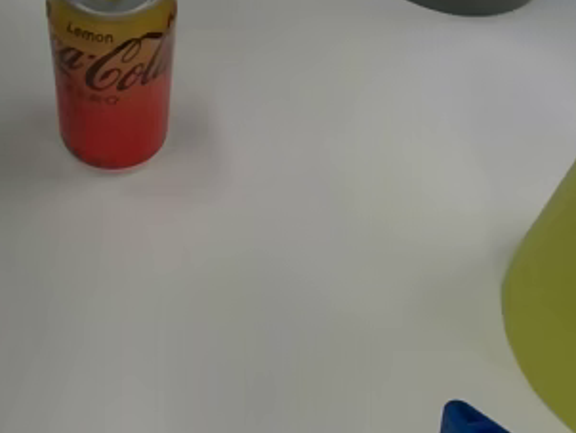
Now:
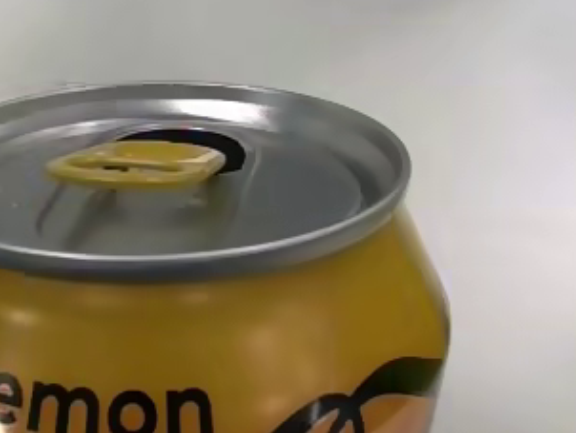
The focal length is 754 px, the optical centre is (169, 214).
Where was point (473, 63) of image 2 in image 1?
[425, 67]
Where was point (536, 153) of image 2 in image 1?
[430, 136]
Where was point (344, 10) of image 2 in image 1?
out of view
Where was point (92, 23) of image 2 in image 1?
out of view
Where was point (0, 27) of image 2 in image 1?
out of view
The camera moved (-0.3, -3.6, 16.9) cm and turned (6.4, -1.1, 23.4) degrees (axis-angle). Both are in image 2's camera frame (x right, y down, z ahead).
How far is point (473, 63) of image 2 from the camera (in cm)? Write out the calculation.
Match in image 1: (425, 67)
Lens distortion: small
Without the rotation = (425, 67) rotated by (-6.4, 1.1, -23.4) degrees = (373, 60)
Disparity in x = 373 - 473 = -100 px
Pixels from centre = 373 - 169 = 204 px
Depth = (focal length · move right - pixels from centre · move ahead) / disparity = (754 · (-0.3) - 204 · 16.9) / (-100) = (-226.2 - 3447.6) / (-100) = -3673.8 / (-100) = 36.7 cm
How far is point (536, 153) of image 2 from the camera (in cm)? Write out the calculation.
Match in image 1: (430, 136)
Lens distortion: small
Without the rotation = (430, 136) rotated by (-6.4, 1.1, -23.4) degrees = (407, 119)
Disparity in x = 407 - 536 = -129 px
Pixels from centre = 407 - 169 = 238 px
Depth = (focal length · move right - pixels from centre · move ahead) / disparity = (754 · (-0.3) - 238 · 16.9) / (-129) = (-226.2 - 4022.2) / (-129) = -4248.4 / (-129) = 32.9 cm
